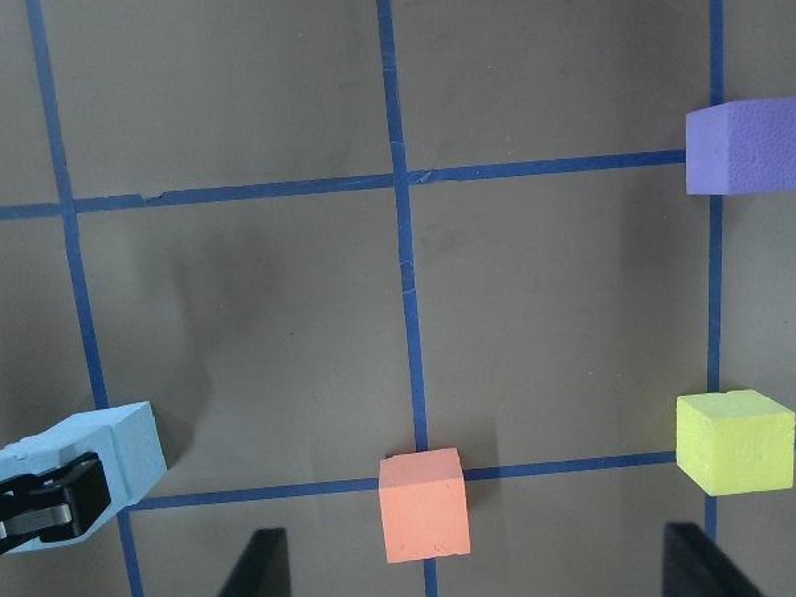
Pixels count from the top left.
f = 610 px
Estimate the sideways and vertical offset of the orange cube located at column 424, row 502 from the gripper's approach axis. Left 1.5 cm; down 10.0 cm.
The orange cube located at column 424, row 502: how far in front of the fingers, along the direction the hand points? About 27.1 cm.
